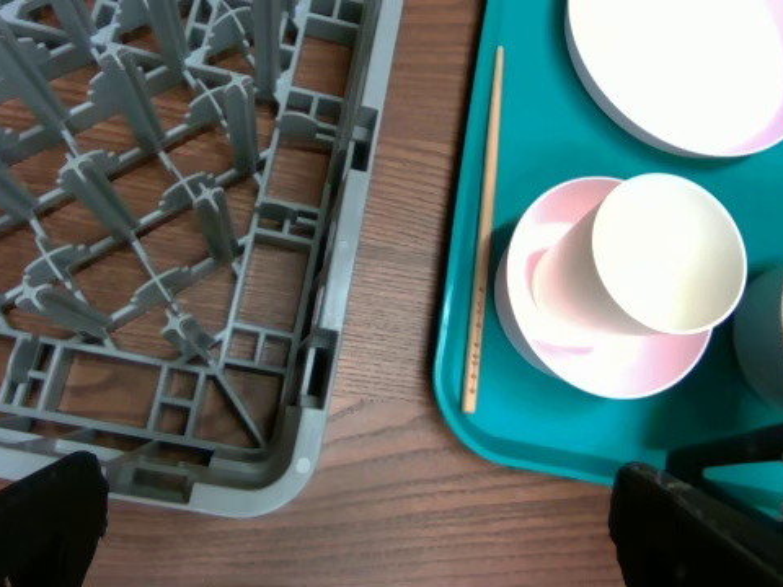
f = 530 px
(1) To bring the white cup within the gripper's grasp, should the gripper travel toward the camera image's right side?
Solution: Yes.
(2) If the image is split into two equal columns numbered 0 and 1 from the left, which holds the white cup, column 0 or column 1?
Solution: Column 1.
